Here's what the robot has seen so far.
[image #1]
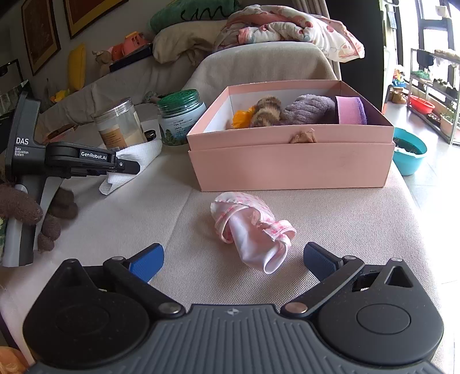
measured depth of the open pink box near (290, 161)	189 mm
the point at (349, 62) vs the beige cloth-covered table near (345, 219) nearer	the beige cloth-covered table near (345, 219)
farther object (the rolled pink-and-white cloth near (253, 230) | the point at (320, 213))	the point at (320, 213)
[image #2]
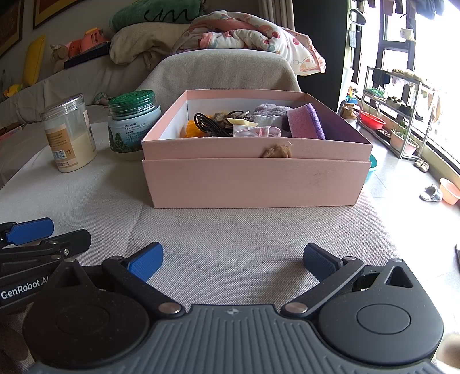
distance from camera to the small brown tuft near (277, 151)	159 mm
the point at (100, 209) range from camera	190 mm
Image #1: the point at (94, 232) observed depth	214 mm
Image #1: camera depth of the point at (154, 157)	316 mm
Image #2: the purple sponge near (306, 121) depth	206 mm
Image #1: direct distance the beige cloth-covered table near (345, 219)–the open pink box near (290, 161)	72 mm
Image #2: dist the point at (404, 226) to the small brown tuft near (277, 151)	1201 mm
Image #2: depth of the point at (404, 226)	905 mm
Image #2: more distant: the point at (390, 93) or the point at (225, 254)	the point at (390, 93)
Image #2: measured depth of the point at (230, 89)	306 mm
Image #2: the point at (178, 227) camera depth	174 mm
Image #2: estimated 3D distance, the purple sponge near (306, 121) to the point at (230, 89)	154 mm
